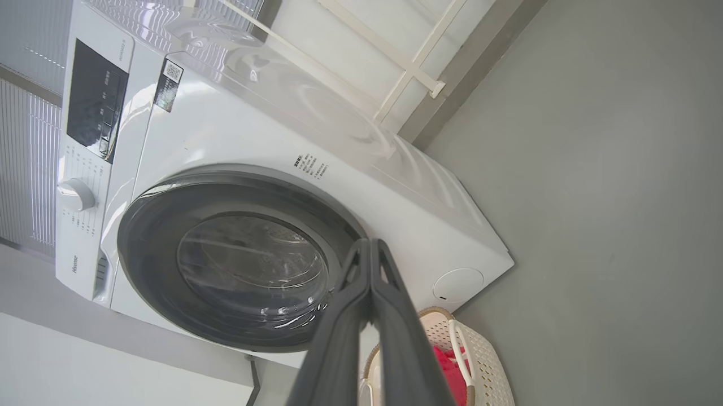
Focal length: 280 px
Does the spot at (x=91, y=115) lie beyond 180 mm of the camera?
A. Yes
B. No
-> A
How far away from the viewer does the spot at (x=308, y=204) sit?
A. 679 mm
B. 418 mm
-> B
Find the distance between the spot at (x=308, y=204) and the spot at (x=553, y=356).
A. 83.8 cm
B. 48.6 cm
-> B
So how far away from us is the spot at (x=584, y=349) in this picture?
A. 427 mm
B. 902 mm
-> A
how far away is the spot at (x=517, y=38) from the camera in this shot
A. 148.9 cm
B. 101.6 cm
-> B
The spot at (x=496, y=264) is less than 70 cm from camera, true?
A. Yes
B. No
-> A
